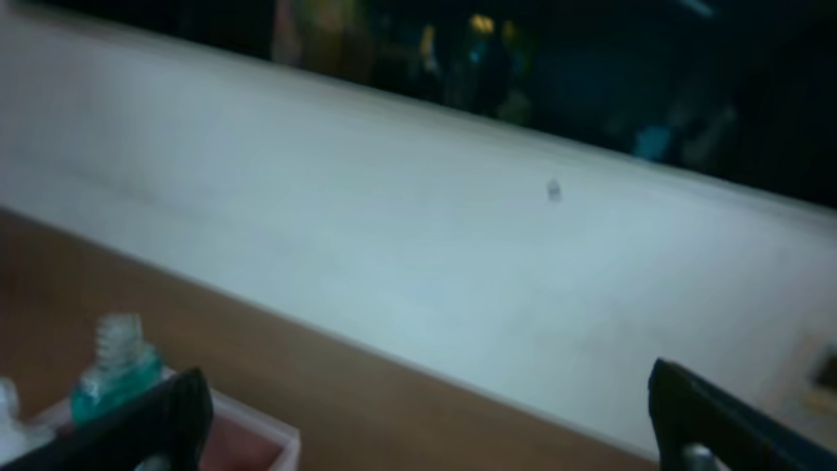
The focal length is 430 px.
Seen from the wrist camera, the teal Listerine bottle at pixel (x=126, y=372) is offset from the fingertips by 24.8 centimetres to the left.
The distance from the camera to the teal Listerine bottle at pixel (x=126, y=372) is 35.9 centimetres.
